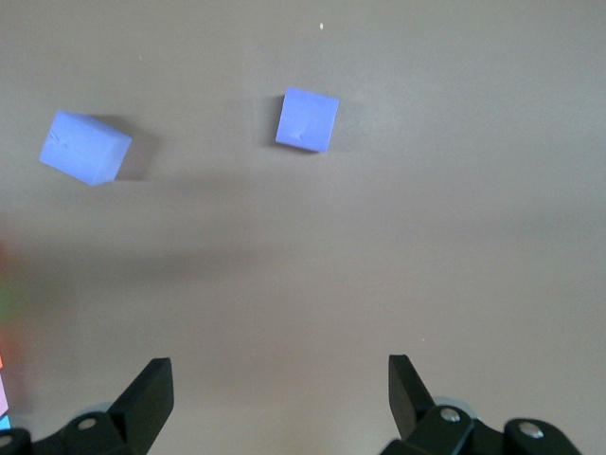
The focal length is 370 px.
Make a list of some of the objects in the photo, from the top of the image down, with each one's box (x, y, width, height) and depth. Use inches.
1. blue cube: [276, 87, 63, 66], 16.1 in
2. blue cube: [40, 111, 92, 74], 15.5 in

